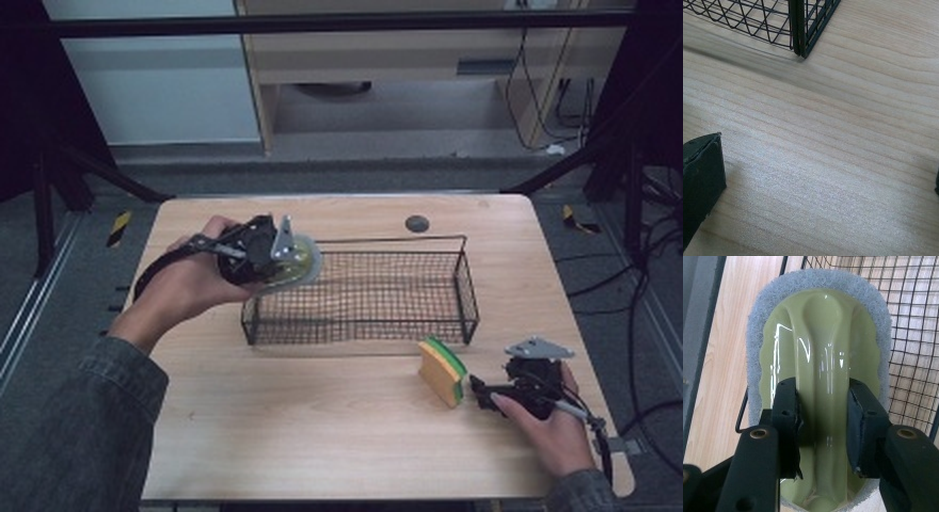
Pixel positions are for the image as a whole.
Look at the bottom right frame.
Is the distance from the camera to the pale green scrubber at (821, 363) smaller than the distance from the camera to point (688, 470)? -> Nope
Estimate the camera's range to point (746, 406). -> 35 cm
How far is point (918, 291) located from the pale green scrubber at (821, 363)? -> 21 cm
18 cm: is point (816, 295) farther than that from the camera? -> Nope
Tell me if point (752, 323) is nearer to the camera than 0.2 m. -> Yep
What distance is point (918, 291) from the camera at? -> 25 cm
